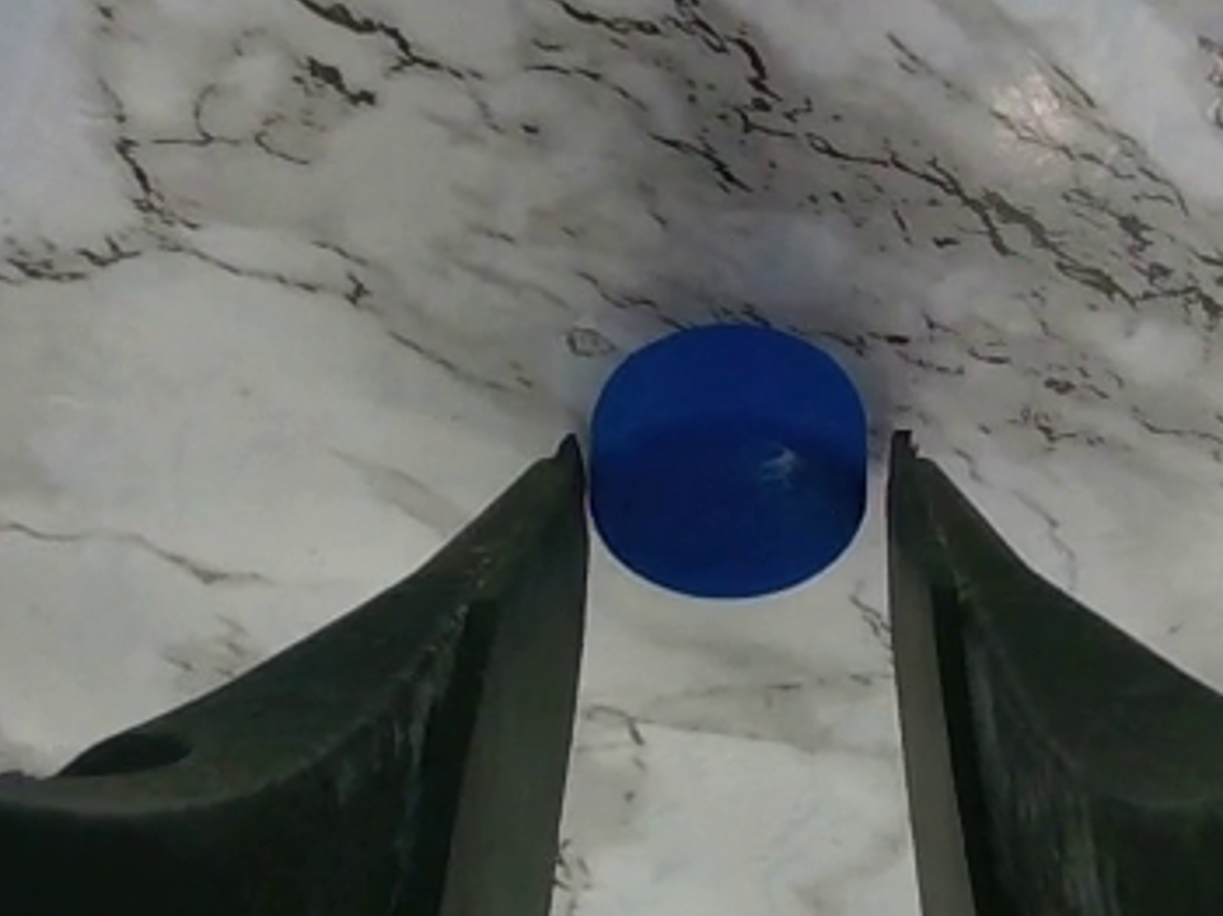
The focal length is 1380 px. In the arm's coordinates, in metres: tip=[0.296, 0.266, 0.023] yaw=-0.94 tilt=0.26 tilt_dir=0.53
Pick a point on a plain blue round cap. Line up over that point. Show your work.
Plain blue round cap: at (732, 424)
Going straight down, the gripper lands at: (735, 482)
Offset right in the image ≈ 0.000 m
Offset up in the image ≈ 0.011 m
Image right, in the arm's axes = (cos(yaw), sin(yaw)) = (cos(-0.94), sin(-0.94)) = (0.590, -0.808)
Image up, in the arm's axes = (-sin(yaw), cos(yaw)) = (0.808, 0.590)
Move = offset right · image right + offset up · image up = 0.000 · (0.590, -0.808) + 0.011 · (0.808, 0.590) = (0.009, 0.006) m
New position = tip + move = (0.296, 0.266) + (0.009, 0.006) = (0.305, 0.272) m
Distance to move = √(0.009² + 0.006²) = 0.011 m
Already lined up (within 0.02 m)? 0.011 < 0.02, so yes
